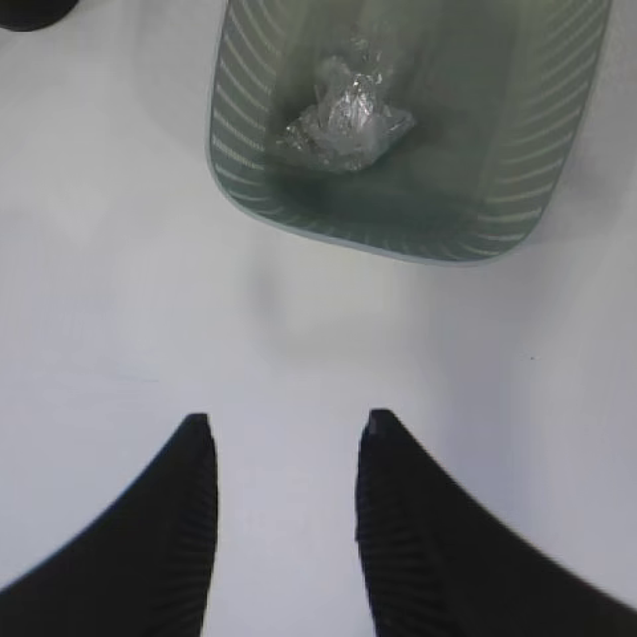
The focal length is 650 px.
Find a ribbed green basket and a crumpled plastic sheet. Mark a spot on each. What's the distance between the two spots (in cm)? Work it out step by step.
Ribbed green basket: pixel (262, 174), depth ~ 35.5 cm
Crumpled plastic sheet: pixel (347, 112), depth ~ 32.8 cm
Gap across the image ~ 5.1 cm
Depth gap = 35.5 - 32.8 = 2.7 cm
Straight-line distance = sqrt(gap across the image**2 + depth gap**2) = sqrt(5.1**2 + 2.7**2) = 5.8 cm
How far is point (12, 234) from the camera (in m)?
0.39
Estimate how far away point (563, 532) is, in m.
0.35
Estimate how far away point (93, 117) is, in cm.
38.1
